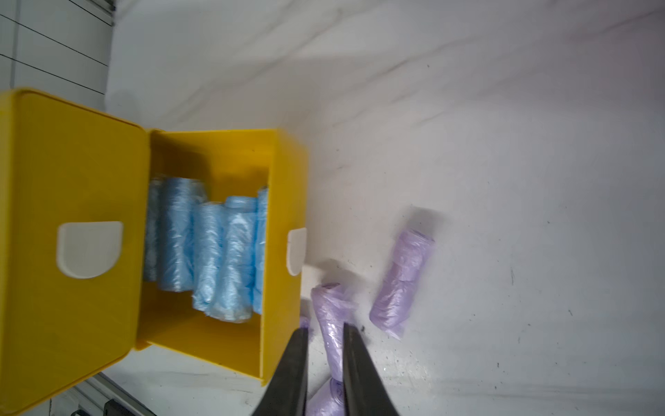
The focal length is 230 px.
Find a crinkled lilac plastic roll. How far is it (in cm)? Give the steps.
Position in the image: (389, 314)
Endpoints: (383, 330), (417, 231)
Size in the image = sqrt((417 - 383)^2 + (330 - 231)^2) = 105 px
Physical size: about 10.4 cm
Distance = focal length * physical size / size in the image = 230 * 10.4 / 105 = 22.8 cm
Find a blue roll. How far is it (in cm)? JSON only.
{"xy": [183, 192], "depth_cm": 23.6}
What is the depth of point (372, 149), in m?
0.291
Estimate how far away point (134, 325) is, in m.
0.200
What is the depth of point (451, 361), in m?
0.255
